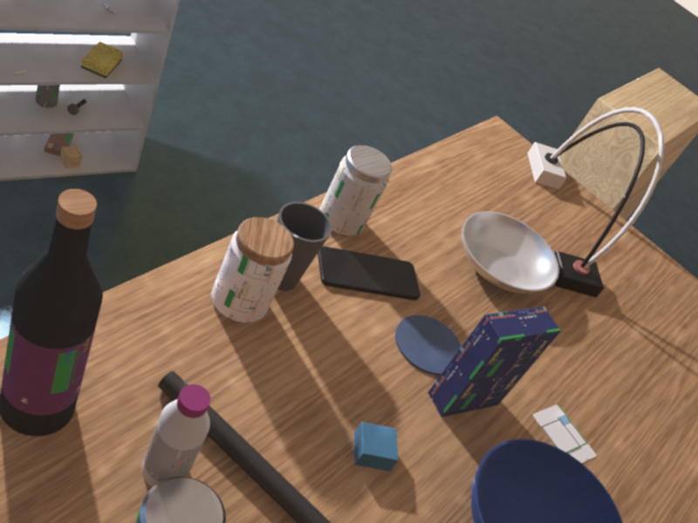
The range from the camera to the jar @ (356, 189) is 118 centimeters.
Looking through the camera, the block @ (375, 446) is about 97 centimeters away.
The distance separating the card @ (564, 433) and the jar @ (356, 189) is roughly 44 centimeters.
